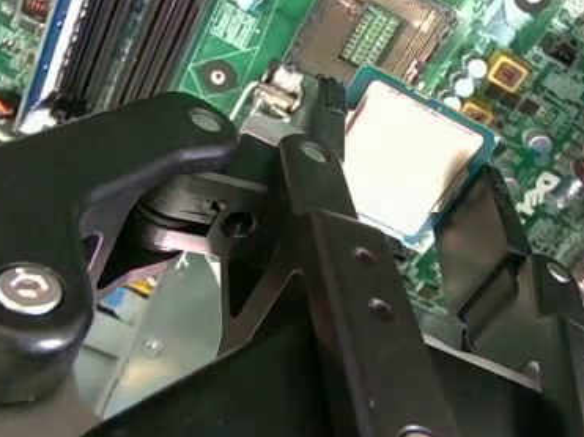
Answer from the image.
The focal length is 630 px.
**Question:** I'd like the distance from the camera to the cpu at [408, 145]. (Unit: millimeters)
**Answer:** 143 millimeters

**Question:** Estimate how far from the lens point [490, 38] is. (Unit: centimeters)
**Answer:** 19.4 centimeters

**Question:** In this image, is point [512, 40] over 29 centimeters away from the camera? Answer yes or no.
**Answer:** No

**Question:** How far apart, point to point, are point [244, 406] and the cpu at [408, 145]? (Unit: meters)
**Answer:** 0.090 meters

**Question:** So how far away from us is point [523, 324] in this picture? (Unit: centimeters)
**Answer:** 10.7 centimeters

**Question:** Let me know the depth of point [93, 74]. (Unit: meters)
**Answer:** 0.210 meters

